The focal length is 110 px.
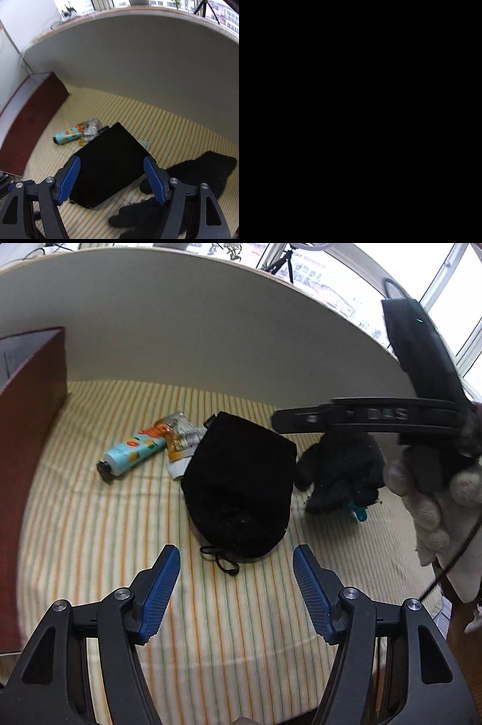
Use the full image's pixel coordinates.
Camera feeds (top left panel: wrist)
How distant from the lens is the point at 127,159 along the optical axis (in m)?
0.162

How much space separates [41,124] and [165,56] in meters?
0.319

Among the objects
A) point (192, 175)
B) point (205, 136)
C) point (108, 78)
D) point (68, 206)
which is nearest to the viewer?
point (192, 175)

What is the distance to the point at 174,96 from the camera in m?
0.192

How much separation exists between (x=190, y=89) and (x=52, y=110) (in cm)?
33.3

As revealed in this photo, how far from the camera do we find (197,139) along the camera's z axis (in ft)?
0.608

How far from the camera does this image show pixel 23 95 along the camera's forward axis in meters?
0.312

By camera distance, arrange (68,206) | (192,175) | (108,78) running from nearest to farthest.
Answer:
(192,175)
(68,206)
(108,78)

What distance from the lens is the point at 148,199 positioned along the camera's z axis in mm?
142

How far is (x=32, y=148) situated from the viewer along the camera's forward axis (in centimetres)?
23.8

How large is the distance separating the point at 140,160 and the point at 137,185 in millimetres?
46

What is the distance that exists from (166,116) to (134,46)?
5.86 inches

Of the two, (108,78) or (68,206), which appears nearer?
(68,206)

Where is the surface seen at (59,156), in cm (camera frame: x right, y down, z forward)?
(-12.9, 7.8, 21.4)

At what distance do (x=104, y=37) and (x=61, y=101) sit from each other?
23.1cm

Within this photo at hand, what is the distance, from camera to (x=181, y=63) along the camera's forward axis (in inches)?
5.23

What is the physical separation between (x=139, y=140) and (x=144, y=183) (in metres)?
0.077

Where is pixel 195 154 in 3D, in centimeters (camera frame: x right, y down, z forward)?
(14.4, 6.1, 17.0)

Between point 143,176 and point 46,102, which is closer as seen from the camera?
point 143,176

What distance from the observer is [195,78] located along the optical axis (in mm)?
136

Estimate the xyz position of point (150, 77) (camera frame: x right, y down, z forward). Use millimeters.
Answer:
(54, -75, 187)

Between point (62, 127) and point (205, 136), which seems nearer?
point (205, 136)

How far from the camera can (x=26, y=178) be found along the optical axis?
7.58 inches
